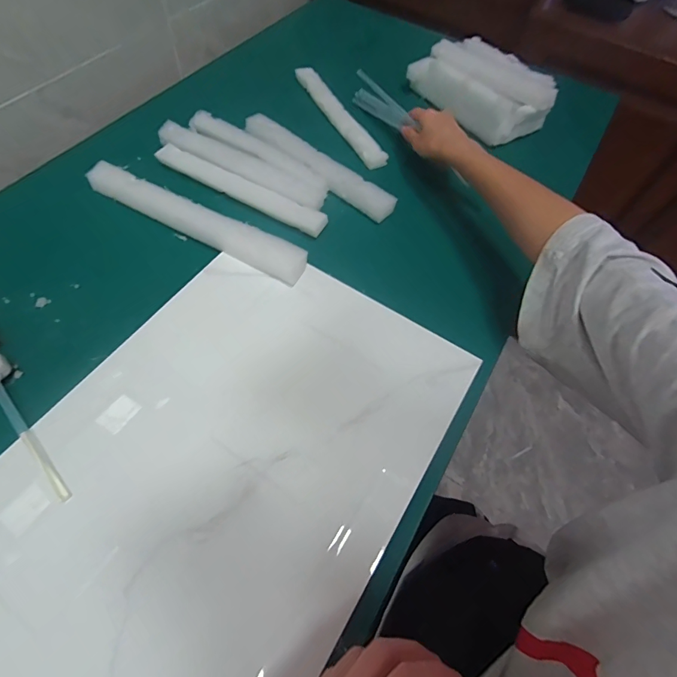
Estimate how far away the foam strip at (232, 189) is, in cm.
50.2
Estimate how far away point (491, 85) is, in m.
0.575
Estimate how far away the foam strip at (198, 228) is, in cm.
46.2
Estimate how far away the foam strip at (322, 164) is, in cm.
52.7
